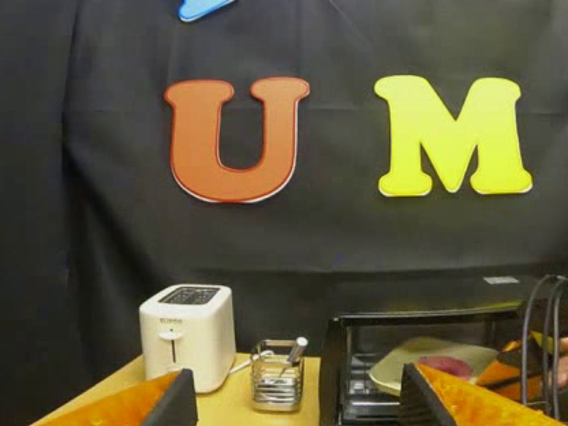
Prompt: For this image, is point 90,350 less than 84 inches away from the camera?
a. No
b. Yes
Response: b. Yes

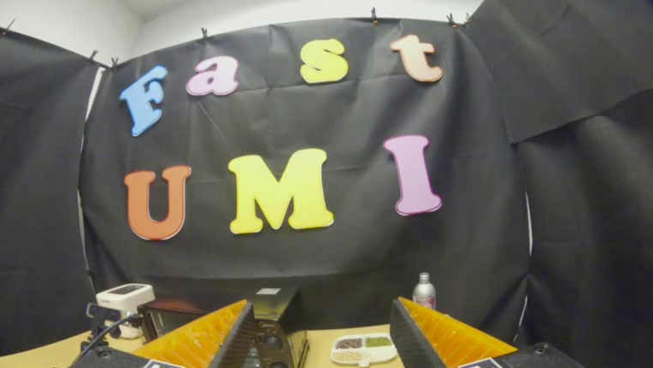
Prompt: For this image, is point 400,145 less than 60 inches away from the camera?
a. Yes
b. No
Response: a. Yes

